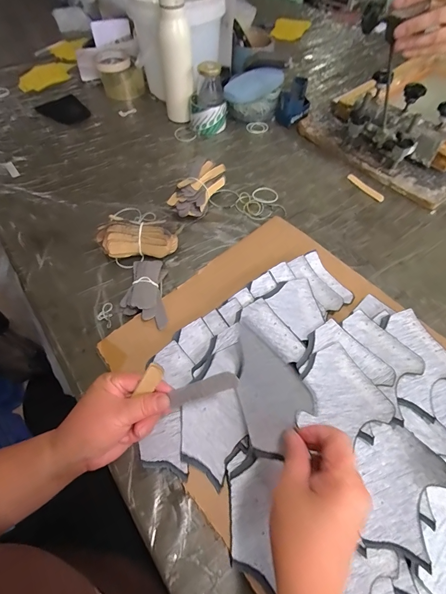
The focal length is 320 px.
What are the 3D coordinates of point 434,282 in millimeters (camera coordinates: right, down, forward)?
(325, -22, 499)

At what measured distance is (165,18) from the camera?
1.973ft

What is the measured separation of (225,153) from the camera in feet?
2.272

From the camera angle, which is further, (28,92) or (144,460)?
(28,92)

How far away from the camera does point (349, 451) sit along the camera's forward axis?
264 millimetres

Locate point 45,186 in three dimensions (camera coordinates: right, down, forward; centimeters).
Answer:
(-34.3, -21.4, 61.3)

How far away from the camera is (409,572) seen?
0.968ft

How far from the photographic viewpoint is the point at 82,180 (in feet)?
2.050

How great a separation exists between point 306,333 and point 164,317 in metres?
0.194

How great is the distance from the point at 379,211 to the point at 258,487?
0.503 meters

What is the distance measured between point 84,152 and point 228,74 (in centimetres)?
39.4

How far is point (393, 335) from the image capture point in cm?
42.7

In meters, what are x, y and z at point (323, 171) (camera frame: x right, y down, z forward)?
(0.204, -0.256, 0.651)

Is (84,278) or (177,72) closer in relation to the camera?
(84,278)

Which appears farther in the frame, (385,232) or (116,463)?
(385,232)

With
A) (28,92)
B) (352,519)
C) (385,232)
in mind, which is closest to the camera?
(352,519)

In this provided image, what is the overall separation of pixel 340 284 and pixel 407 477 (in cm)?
25.6

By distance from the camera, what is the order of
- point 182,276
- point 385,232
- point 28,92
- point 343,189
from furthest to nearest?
point 28,92 > point 343,189 > point 385,232 > point 182,276

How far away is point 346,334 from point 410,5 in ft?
1.407

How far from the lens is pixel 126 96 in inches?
31.90

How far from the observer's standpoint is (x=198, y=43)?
2.173 ft

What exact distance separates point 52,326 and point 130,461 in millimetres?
217

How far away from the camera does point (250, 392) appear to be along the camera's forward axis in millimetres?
339
